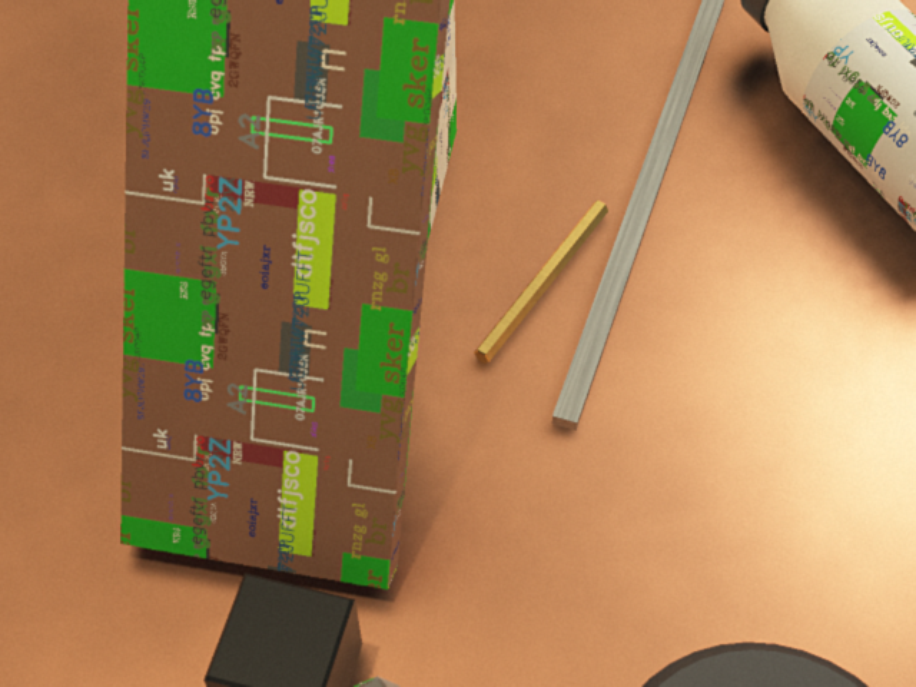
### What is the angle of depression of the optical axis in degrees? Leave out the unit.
55

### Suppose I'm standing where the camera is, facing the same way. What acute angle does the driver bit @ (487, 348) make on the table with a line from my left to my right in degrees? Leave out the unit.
56

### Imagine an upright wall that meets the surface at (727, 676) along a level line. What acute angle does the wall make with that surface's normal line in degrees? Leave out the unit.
0

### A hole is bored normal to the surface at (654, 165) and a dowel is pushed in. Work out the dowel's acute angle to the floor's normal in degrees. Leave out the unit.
0

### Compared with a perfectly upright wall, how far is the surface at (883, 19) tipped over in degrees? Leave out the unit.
89

